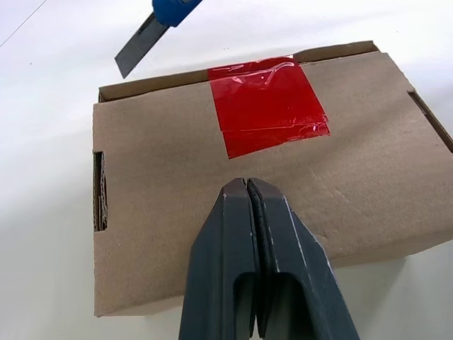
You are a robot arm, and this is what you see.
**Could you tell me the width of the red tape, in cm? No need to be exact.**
Probably around 4 cm.

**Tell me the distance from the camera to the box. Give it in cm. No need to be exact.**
Depth: 10 cm.

